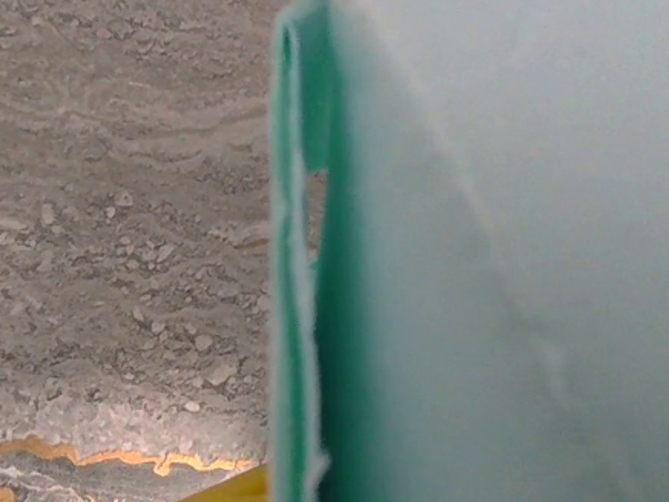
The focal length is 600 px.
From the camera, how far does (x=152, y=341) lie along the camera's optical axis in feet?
0.386

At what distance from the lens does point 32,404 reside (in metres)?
0.111

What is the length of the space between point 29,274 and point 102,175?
22 millimetres

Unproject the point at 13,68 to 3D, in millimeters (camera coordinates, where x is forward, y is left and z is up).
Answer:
(105, 57, 32)

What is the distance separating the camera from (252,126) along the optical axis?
12.1 cm

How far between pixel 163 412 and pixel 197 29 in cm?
7.5

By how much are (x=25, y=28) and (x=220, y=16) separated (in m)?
0.035

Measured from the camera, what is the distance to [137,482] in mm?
119

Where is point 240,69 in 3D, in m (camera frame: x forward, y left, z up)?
(0.119, 0.019, 0.036)

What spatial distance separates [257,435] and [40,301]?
0.169 feet

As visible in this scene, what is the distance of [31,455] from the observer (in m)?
0.111

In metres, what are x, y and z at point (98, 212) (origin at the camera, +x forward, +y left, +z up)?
(0.112, 0.044, 0.007)

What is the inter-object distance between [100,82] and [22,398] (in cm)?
6.1

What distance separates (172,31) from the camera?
0.373 feet

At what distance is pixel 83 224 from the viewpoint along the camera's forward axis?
4.38 inches

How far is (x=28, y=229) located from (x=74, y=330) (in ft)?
0.068

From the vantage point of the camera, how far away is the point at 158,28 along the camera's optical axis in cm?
11.3

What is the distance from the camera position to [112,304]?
4.49 inches
